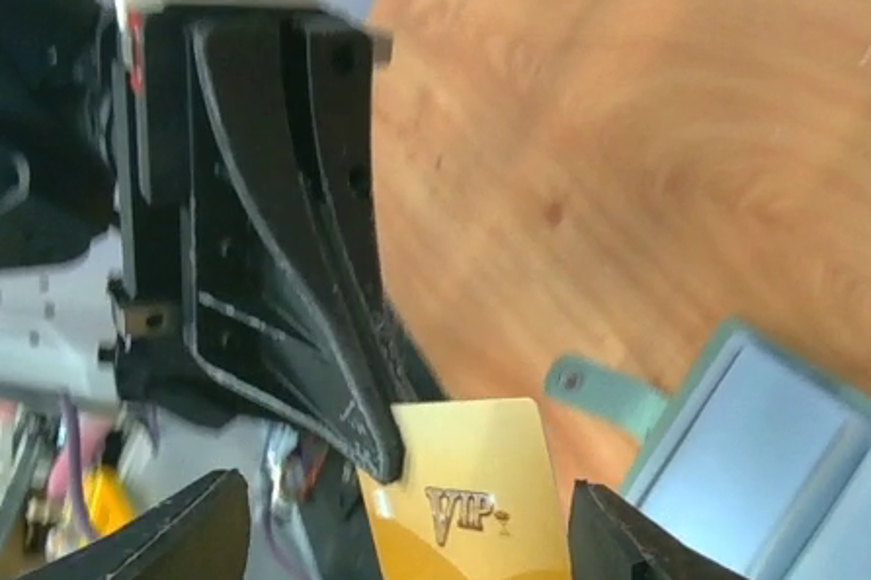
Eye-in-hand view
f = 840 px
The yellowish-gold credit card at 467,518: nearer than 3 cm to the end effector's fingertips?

No

